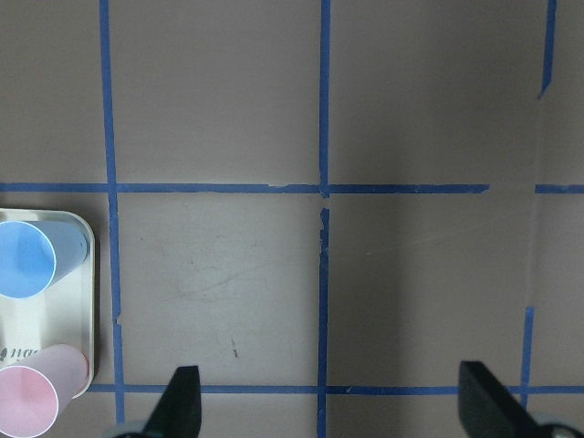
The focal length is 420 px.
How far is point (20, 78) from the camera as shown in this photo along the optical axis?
1.541ft

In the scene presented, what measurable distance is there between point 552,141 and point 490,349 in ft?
0.814

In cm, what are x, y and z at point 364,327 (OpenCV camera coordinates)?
(8.2, 12.5, 49.7)

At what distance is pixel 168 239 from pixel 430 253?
0.302m

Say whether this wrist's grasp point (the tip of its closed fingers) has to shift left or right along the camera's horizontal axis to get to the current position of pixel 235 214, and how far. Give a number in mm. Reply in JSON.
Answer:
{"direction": "left", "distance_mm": 80}

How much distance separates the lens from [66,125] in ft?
1.558

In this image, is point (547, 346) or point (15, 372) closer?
point (15, 372)

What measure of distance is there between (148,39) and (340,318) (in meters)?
0.382

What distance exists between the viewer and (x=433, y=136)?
473mm

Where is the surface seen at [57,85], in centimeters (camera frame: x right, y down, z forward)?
(-26.4, -15.1, 47.0)

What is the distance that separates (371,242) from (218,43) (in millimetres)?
280

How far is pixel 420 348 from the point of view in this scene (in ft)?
1.638

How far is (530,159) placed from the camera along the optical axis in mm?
475

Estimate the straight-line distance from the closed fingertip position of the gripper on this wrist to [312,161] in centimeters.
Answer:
34.0

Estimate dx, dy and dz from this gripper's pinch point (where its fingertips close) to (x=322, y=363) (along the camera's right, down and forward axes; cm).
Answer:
(2.1, 11.2, 34.2)

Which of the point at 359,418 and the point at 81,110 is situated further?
the point at 359,418

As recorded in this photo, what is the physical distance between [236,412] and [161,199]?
0.270 m

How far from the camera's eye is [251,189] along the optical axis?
48.1 cm

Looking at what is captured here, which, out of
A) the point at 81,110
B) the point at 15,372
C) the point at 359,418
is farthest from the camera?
the point at 359,418

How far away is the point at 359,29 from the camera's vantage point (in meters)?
0.461

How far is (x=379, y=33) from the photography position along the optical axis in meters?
0.461

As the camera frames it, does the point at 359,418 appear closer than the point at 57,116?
No

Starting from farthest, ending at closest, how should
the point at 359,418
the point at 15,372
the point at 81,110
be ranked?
the point at 359,418
the point at 81,110
the point at 15,372

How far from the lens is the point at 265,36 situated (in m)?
0.463

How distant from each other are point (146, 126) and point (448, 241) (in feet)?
1.202

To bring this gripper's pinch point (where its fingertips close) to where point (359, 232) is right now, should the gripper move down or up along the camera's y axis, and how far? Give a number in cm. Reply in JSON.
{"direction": "up", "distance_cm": 4.4}

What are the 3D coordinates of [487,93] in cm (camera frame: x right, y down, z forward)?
(21.4, -14.1, 46.8)
